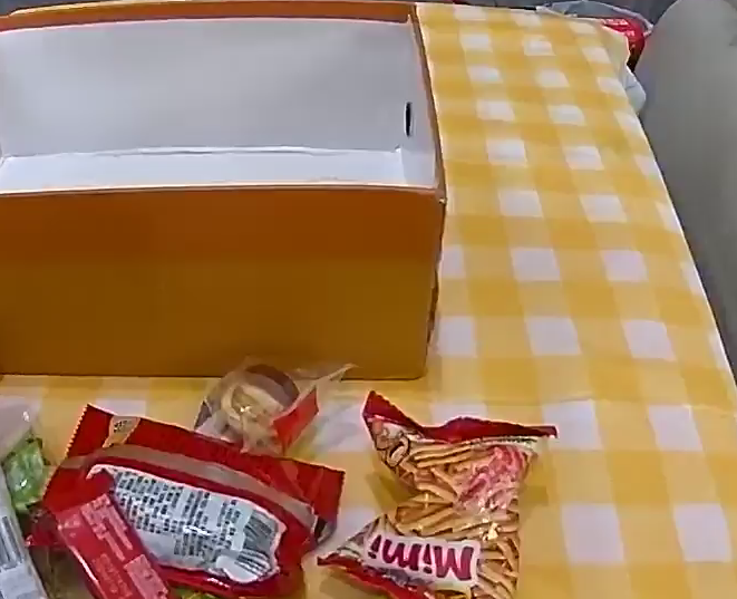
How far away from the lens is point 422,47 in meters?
0.47

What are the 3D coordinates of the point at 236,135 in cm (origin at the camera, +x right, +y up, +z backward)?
(-9.0, 11.4, -56.8)

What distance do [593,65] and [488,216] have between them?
0.910ft

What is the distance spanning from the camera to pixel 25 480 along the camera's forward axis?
1.094ft

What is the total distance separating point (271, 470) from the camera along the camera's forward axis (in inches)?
14.00

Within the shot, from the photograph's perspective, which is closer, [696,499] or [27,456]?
[27,456]

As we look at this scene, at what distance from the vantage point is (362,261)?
0.38 metres

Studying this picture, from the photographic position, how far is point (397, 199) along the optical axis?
354mm

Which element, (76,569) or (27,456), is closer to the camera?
(76,569)

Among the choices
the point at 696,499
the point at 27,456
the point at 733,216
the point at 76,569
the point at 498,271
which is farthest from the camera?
the point at 733,216

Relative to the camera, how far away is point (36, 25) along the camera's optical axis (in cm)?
50.4

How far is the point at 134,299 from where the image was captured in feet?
1.27

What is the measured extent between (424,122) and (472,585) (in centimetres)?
24.4

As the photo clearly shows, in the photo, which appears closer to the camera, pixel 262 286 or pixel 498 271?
pixel 262 286

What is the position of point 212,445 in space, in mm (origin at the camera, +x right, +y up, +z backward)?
(-68, -62, -354)

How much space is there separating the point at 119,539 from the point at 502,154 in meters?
0.40

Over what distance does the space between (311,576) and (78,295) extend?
0.17m

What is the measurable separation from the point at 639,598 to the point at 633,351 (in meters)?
0.15

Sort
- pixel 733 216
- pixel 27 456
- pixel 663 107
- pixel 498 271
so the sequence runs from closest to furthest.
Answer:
pixel 27 456 < pixel 498 271 < pixel 733 216 < pixel 663 107

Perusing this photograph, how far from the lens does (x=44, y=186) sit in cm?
54.7

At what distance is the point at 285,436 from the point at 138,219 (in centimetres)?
11.6

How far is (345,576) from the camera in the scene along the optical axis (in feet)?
1.12

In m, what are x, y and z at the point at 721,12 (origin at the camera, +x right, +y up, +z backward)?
(0.424, 0.359, -0.914)
